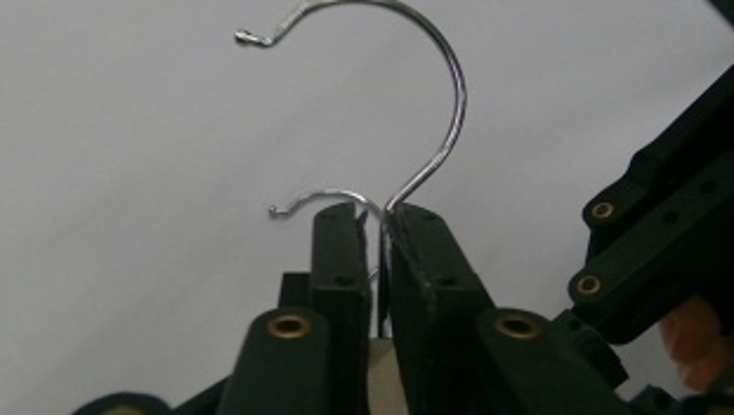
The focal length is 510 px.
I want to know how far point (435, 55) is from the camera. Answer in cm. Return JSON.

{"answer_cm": 30.3}

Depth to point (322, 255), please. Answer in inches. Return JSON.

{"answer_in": 3.5}

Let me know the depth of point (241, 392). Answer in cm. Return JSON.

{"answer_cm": 5.9}

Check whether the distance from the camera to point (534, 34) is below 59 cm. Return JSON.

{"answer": true}

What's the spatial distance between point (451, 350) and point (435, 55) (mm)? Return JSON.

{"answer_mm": 251}

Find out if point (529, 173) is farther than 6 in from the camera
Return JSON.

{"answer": true}

